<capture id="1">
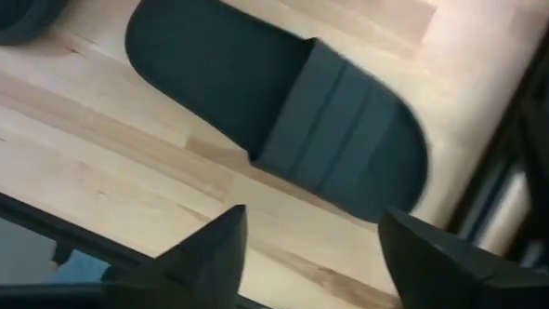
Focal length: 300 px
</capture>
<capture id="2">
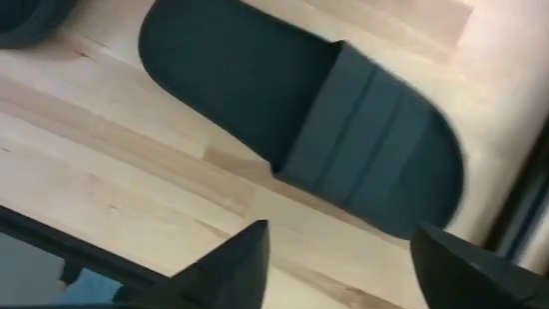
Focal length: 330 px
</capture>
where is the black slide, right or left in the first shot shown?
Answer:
Left
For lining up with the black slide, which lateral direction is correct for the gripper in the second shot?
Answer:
Left
